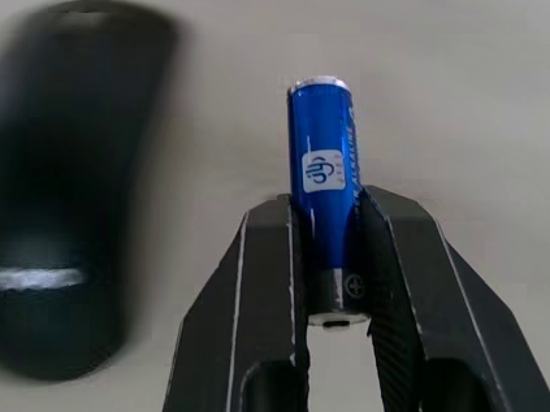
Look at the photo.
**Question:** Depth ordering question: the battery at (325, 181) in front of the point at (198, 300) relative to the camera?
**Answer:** No.

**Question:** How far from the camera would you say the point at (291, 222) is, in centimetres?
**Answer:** That's 8.4 centimetres.

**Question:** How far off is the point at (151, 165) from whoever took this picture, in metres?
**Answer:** I'd estimate 0.143 metres.

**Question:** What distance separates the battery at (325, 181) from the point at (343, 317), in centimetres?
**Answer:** 2.4 centimetres or so.

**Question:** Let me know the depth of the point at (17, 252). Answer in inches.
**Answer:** Maybe 5.3 inches.

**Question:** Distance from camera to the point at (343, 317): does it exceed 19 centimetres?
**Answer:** No.

